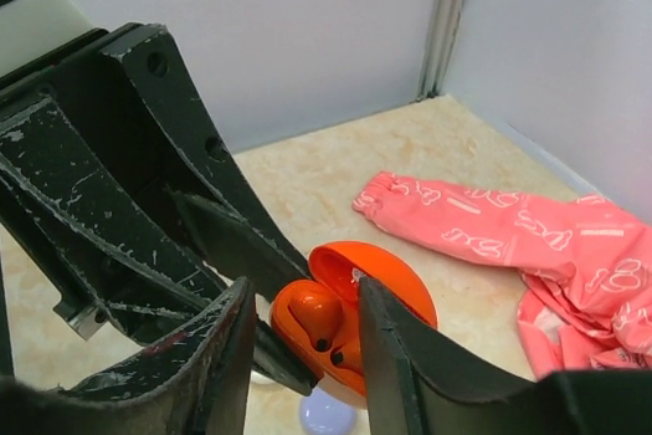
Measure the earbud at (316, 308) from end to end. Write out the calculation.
True size ≈ 1.6 cm
Endpoints: (304, 290), (333, 335)
Size in the image = sqrt((333 - 304)^2 + (335 - 290)^2) = 54 px
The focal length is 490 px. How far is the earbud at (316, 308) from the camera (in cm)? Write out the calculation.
Distance from the camera = focal length * true size / size in the image = 490 * 1.6 / 54 = 14.5 cm
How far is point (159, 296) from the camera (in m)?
0.170
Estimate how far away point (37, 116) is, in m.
0.129
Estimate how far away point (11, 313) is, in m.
0.498
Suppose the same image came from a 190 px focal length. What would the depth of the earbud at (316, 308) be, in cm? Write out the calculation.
Distance from the camera = focal length * true size / size in the image = 190 * 1.6 / 54 = 5.6 cm
